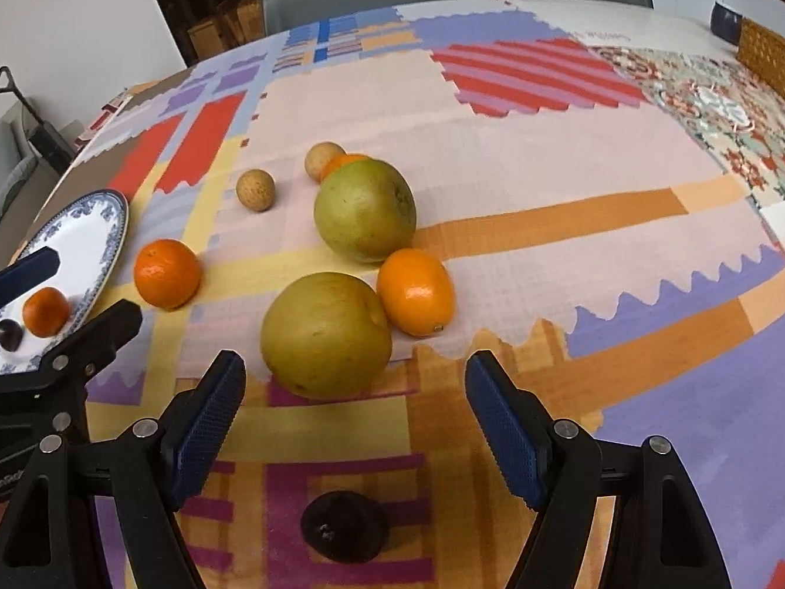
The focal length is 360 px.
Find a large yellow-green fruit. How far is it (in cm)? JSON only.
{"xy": [325, 329], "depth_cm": 11.7}
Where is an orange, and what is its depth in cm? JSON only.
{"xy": [413, 282], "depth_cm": 13.8}
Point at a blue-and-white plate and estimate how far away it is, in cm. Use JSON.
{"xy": [87, 234], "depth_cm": 26.9}
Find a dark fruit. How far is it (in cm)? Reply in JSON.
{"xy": [344, 525], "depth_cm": 9.0}
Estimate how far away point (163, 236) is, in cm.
24.1
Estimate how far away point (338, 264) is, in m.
0.188
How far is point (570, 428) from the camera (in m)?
0.069
